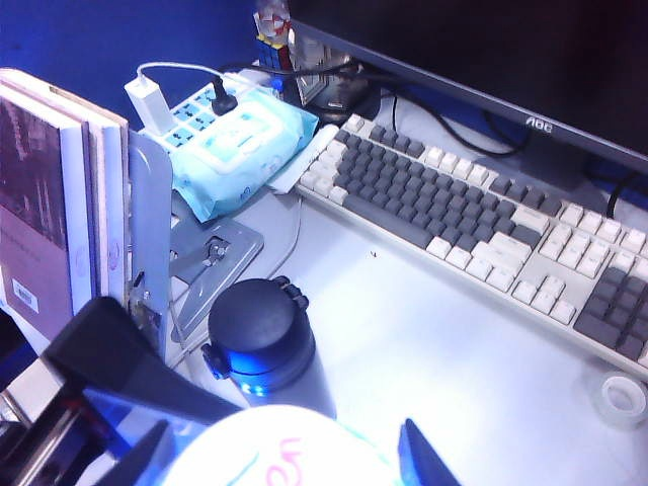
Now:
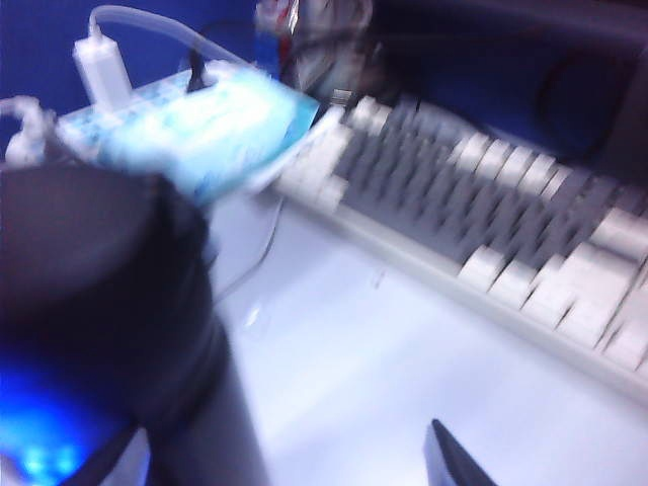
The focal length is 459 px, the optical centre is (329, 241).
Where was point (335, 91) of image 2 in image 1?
[329, 104]
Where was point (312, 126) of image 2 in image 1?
[314, 135]
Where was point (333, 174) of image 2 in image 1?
[335, 185]
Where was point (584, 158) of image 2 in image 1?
[513, 153]
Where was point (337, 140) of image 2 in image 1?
[335, 155]
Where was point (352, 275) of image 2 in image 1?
[356, 255]
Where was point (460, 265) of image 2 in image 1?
[425, 246]
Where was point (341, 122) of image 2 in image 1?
[337, 138]
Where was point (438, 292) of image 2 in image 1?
[413, 262]
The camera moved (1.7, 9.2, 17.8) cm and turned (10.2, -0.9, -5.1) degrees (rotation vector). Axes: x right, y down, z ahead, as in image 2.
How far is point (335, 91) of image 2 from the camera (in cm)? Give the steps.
Match in image 1: (329, 104)
Lens distortion: small
Without the rotation = (329, 104) rotated by (-10.2, 0.9, 5.1) degrees = (344, 190)
Shift in y = 190 - 91 = 99 px
Pixels from centre = 190 - 241 = -51 px
Depth = (focal length × move down - pixels from centre × move ahead) / shift = (459 × 9.2 - (-51) × 17.8) / 99 = (4222.8 - (-907.8)) / 99 = 5130.6 / 99 = 51.8 cm
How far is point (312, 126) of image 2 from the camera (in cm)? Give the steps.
Match in image 1: (314, 135)
Lens distortion: small
Without the rotation = (314, 135) rotated by (-10.2, 0.9, 5.1) degrees = (327, 218)
Shift in y = 218 - 126 = 92 px
Pixels from centre = 218 - 241 = -23 px
Depth = (focal length × move down - pixels from centre × move ahead) / shift = (459 × 9.2 - (-23) × 17.8) / 92 = (4222.8 - (-409.4)) / 92 = 4632.2 / 92 = 50.4 cm
